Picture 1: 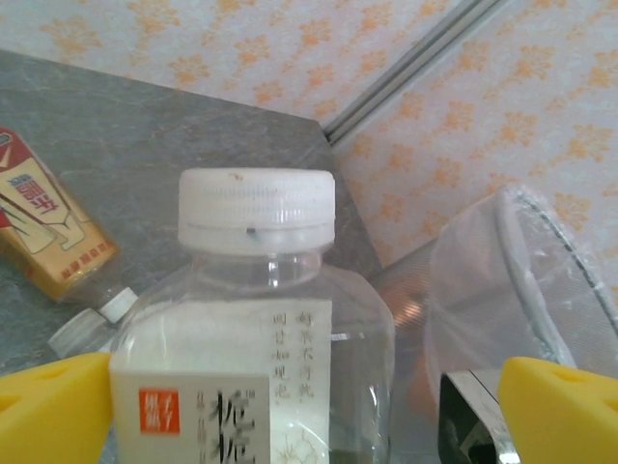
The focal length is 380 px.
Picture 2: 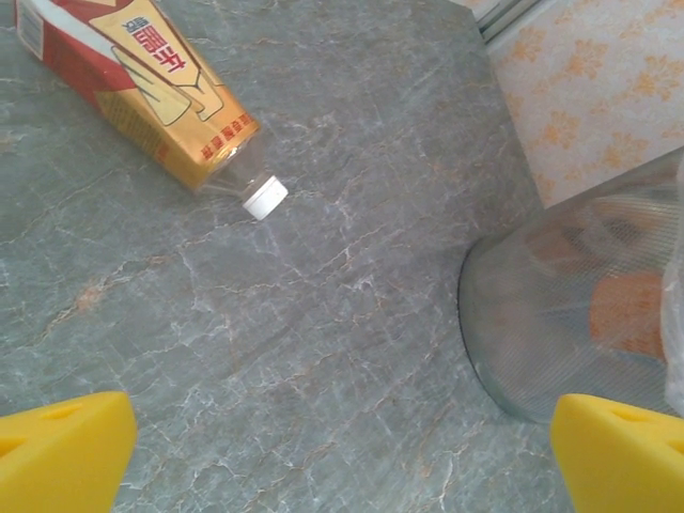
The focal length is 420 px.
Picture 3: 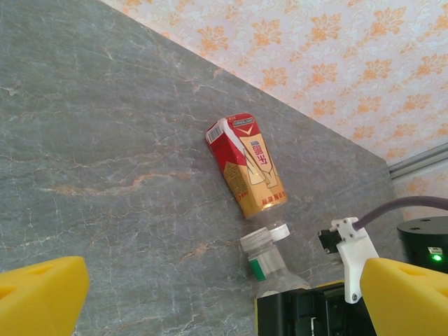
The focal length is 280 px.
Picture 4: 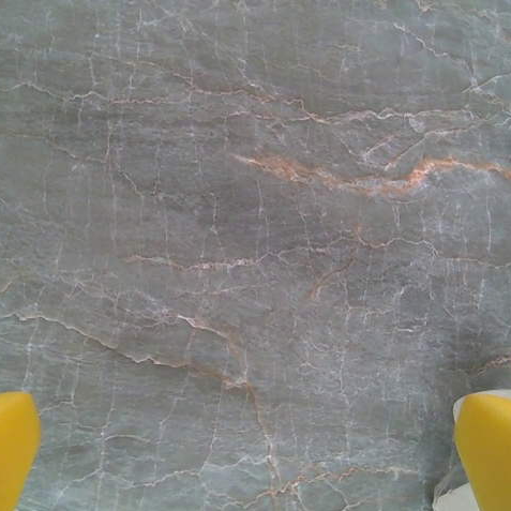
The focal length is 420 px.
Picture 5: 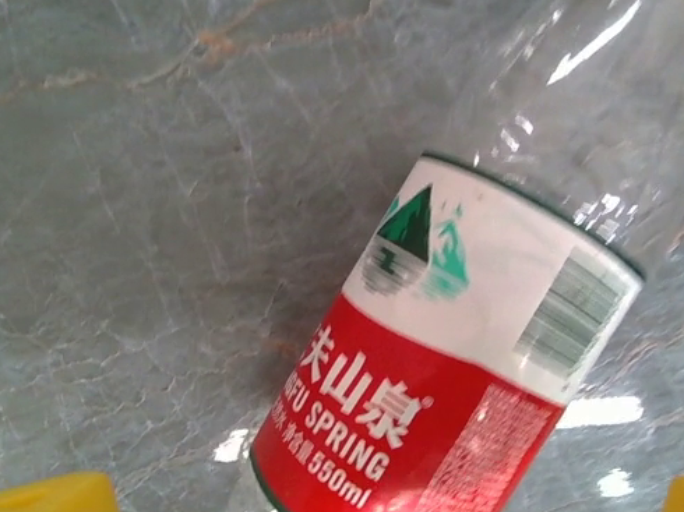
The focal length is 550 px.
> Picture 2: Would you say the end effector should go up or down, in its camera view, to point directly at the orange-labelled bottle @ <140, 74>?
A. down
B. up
B
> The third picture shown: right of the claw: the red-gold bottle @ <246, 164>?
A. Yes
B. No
A
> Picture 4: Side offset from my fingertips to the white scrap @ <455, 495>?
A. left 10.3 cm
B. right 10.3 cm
B
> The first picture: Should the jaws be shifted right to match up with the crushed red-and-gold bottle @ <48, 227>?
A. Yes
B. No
B
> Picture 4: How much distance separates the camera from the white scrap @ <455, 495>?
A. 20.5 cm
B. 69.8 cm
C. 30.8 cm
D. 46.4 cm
A
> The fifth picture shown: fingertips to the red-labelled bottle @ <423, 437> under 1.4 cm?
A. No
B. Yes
A
